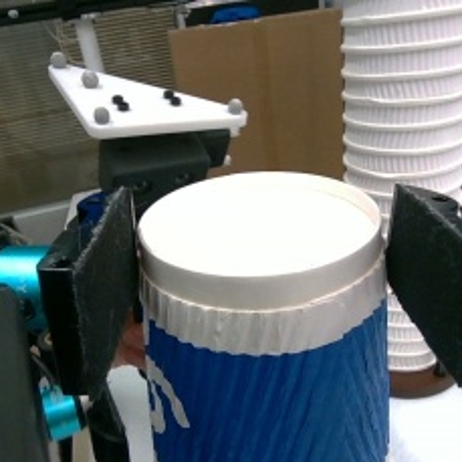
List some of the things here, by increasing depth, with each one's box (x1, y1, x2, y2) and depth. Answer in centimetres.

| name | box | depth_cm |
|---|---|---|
| white triangular marker plate | [48, 65, 246, 139] | 16.3 |
| cardboard box | [169, 8, 343, 180] | 183.1 |

